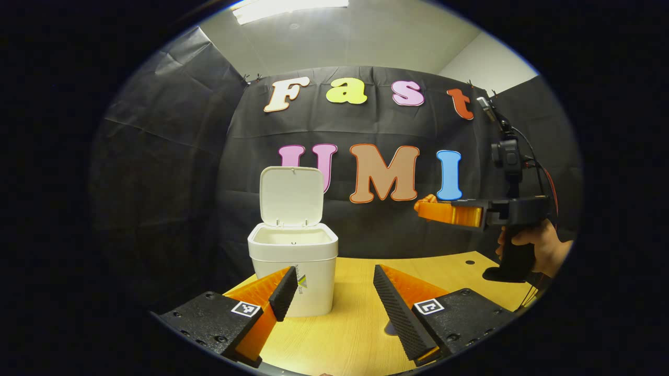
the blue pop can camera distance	No blue pop can in this image.
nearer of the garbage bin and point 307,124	The garbage bin.
